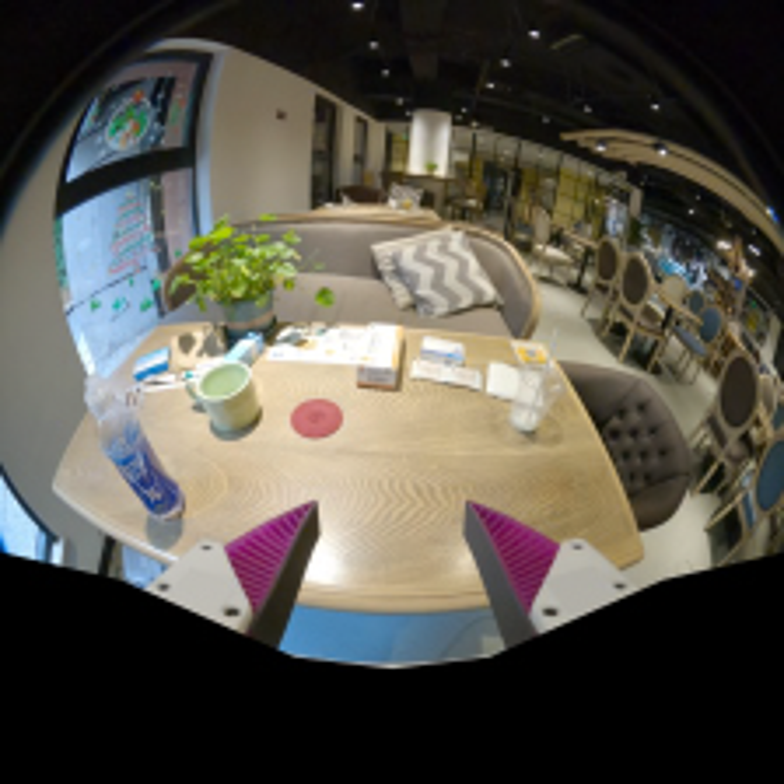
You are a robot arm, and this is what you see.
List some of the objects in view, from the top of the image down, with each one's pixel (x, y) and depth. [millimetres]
1. gray sofa: [341, 246], 1496 mm
2. wooden dining chair: [544, 253], 3356 mm
3. wooden dining chair: [607, 257], 2234 mm
4. green potted plant: [229, 267], 546 mm
5. gray zigzag pillow: [442, 274], 1295 mm
6. wooden dining chair: [638, 285], 1803 mm
7. white orange box: [383, 362], 561 mm
8. clear glass cup: [537, 386], 470 mm
9. light green mug: [225, 393], 510 mm
10. red round coaster: [316, 418], 514 mm

